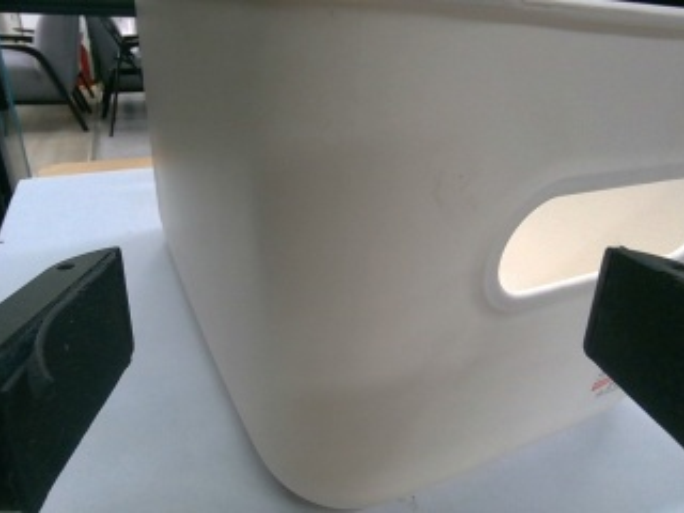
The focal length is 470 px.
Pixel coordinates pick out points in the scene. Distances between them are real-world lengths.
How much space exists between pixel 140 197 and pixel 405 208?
1.046 feet

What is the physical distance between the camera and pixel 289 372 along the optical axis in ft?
0.404

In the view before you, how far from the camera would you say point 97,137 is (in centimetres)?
203.8

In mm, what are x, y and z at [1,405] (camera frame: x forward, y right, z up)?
(53, -42, -18)

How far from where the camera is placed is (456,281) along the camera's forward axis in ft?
0.380

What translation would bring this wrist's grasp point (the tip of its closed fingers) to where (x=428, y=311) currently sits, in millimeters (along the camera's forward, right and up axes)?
(5, 20, -11)

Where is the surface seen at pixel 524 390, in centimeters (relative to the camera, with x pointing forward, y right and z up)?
(16.0, 6.1, -4.5)

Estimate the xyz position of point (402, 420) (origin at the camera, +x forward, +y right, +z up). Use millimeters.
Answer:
(137, 18, -48)

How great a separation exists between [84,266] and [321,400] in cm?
7.1

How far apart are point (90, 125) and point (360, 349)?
2504 millimetres

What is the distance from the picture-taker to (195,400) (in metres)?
0.198

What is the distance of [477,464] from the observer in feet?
0.579

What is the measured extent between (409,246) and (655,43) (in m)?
0.073

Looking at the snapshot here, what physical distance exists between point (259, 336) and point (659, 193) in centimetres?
16.8

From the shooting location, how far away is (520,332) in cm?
13.9

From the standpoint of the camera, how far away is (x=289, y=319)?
11.5 centimetres

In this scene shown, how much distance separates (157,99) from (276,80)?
16.0 cm

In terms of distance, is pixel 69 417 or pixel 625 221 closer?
pixel 69 417

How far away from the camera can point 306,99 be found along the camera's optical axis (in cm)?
8.9

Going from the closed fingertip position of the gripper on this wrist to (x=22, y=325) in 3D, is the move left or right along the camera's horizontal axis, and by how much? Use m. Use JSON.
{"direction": "left", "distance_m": 0.045}

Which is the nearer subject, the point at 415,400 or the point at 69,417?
the point at 69,417

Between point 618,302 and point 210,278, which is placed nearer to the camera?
point 618,302

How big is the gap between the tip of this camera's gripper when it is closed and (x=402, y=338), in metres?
0.024

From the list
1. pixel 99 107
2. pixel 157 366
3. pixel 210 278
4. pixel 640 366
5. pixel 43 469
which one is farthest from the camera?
pixel 99 107

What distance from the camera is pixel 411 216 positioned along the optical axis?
3.98 inches

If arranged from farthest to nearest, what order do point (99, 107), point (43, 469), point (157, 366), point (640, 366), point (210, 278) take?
point (99, 107)
point (157, 366)
point (210, 278)
point (640, 366)
point (43, 469)

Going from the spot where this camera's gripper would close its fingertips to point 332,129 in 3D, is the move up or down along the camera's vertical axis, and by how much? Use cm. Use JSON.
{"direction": "up", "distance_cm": 2.7}
